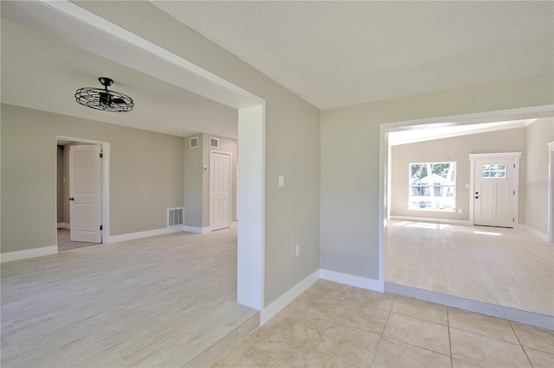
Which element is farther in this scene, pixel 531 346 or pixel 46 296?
pixel 46 296

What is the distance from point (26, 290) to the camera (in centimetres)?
272

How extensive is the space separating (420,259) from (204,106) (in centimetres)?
426

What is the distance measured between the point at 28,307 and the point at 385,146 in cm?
417

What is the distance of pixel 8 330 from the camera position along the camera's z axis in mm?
1982

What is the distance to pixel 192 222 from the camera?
620 centimetres

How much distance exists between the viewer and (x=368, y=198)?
3152 mm

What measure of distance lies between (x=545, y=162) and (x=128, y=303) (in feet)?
27.9

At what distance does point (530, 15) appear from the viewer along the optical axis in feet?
5.08

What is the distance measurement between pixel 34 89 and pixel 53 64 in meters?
1.11

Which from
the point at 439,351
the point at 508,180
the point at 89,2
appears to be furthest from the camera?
the point at 508,180

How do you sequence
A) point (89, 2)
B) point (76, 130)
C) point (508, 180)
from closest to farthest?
point (89, 2), point (76, 130), point (508, 180)

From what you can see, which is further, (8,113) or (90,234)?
(90,234)

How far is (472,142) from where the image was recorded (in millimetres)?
7688

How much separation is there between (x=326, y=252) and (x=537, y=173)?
21.3ft

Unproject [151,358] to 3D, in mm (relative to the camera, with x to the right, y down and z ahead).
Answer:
(-857, 1192, 1669)

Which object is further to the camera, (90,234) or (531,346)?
(90,234)

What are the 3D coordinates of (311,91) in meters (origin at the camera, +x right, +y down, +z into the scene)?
(0.39, -1.06, 2.81)

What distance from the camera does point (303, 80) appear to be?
254 centimetres

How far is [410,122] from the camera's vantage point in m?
2.91

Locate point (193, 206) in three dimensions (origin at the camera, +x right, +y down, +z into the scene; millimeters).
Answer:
(-2104, 556, 6180)

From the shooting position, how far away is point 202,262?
148 inches

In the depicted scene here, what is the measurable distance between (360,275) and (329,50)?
8.78 ft
